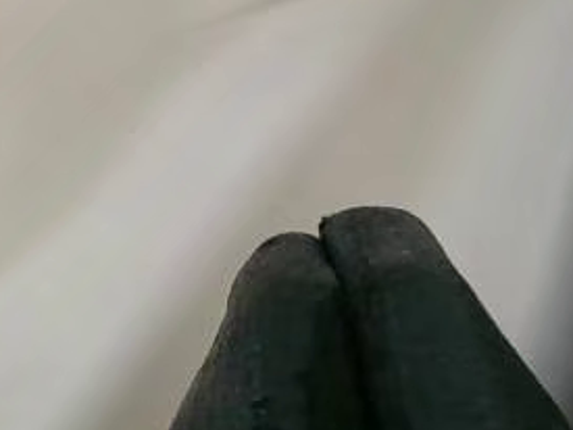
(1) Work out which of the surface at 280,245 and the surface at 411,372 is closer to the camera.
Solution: the surface at 411,372
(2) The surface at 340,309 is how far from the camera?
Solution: 76 mm
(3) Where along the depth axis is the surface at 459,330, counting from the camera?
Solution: 69 mm
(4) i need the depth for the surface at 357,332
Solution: 73 mm
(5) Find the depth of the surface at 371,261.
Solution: 79 mm
